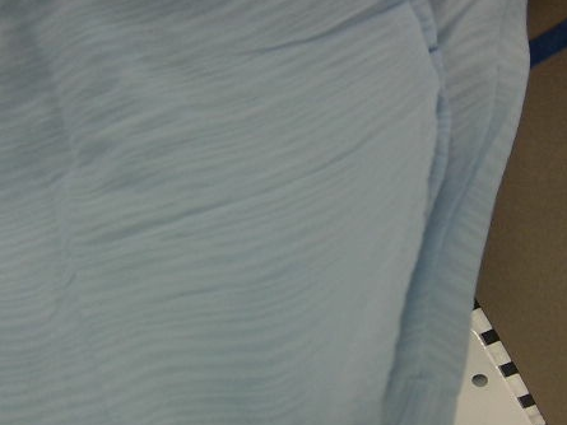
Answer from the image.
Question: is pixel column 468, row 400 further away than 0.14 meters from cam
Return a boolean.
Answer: true

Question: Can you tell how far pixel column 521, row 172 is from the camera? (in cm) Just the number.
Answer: 25.4

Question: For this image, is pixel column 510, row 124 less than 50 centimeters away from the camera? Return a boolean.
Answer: true

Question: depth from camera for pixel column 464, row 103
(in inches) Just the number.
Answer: 9.2

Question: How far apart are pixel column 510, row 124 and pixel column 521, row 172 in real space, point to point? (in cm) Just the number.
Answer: 3.3

